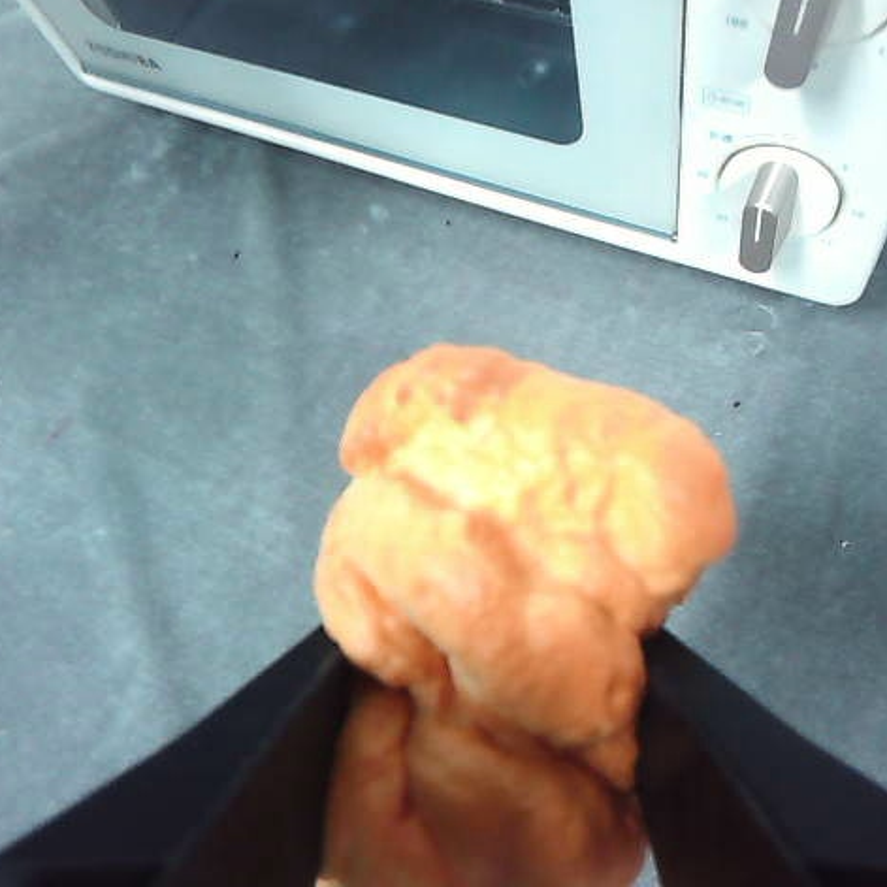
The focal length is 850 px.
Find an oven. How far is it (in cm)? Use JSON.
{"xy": [622, 153], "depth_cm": 27.5}
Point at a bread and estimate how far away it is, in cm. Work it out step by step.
Position in the image: (526, 528)
Endpoints: (316, 599), (644, 666)
Apparent size = √((644 − 316)² + (666 − 599)²) = 335 px
True size ≈ 4.1 cm
Depth = focal length × true size / apparent size = 850 × 4.1 / 335 = 10.4 cm
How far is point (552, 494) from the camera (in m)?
0.101
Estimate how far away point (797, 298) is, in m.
0.330
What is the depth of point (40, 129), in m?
0.448
